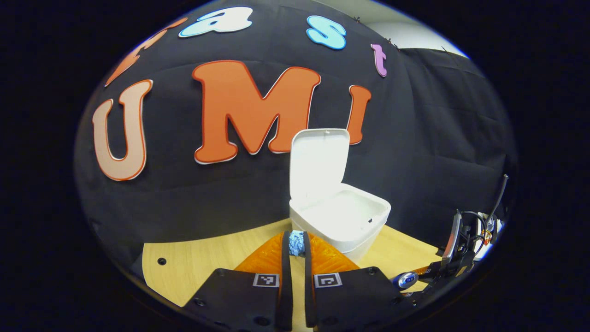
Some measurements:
between point (x=279, y=169) and point (x=194, y=189) which is further from camera
Answer: point (x=279, y=169)
Compute the depth of point (x=285, y=117) in camera coordinates. In centimeters, please. Digits only.
Answer: 15.9
camera to point (x=208, y=100) distance pls
In centimeters, please. Digits only.
Answer: 10.7
How far off is point (x=233, y=125) from whoever took this picture? In centimeters, please. Digits only.
Answer: 13.3
